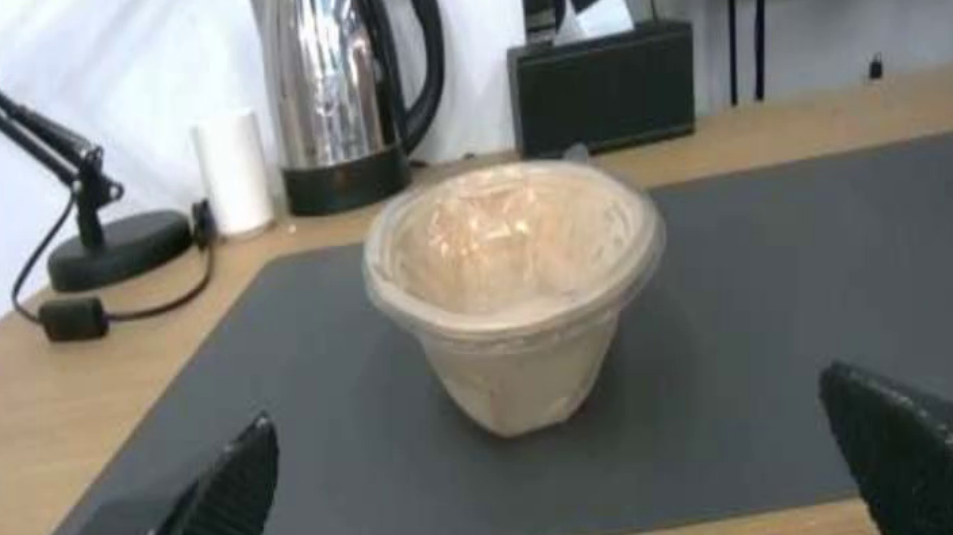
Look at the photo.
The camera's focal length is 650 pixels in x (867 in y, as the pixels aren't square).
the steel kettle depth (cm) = 71.3
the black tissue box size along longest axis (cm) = 20.4
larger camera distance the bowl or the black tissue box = black tissue box
